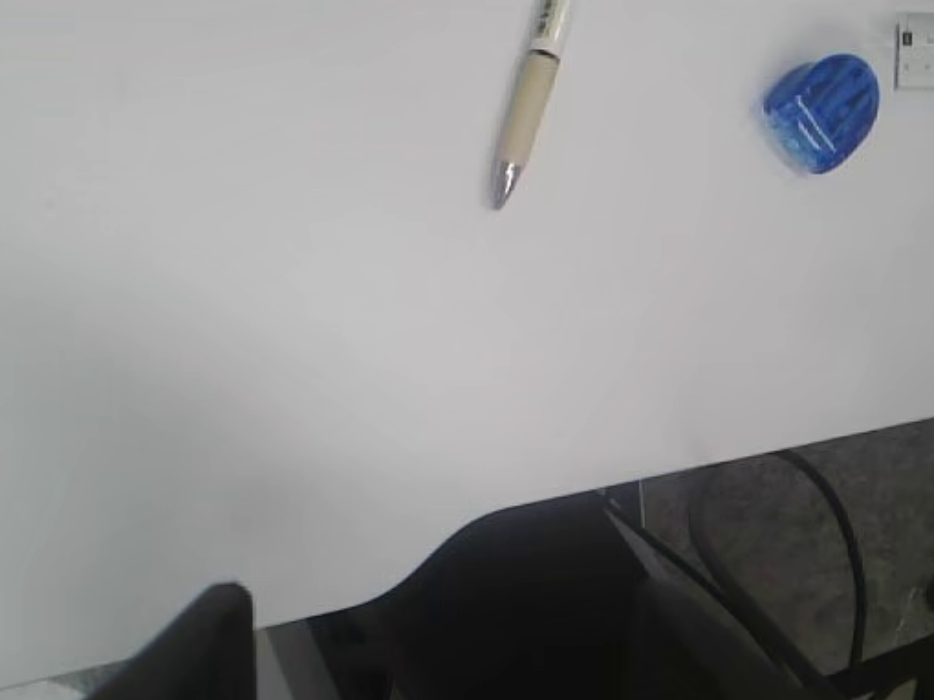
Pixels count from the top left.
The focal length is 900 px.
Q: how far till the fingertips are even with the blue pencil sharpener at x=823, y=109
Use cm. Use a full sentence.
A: Only counting the approach direction, the blue pencil sharpener at x=823, y=109 is forward of the fingertip plane by 25.9 cm.
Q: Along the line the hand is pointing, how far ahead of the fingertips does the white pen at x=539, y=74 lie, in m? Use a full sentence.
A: The axial distance from the jaws to the white pen at x=539, y=74 is 0.237 m.
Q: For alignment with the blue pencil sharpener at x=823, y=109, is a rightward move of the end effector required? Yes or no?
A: yes
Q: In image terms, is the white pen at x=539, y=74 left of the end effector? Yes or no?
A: no
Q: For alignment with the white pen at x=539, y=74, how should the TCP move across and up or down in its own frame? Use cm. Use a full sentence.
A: To line the gripper up with the white pen at x=539, y=74 in its own frame, it should move 3.5 cm right and 6.9 cm up.
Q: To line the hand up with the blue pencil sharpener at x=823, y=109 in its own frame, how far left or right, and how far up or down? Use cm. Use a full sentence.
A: The in-plane displacement from the gripper axis to the blue pencil sharpener at x=823, y=109 amounts to 14.4 cm right and 5.6 cm up.
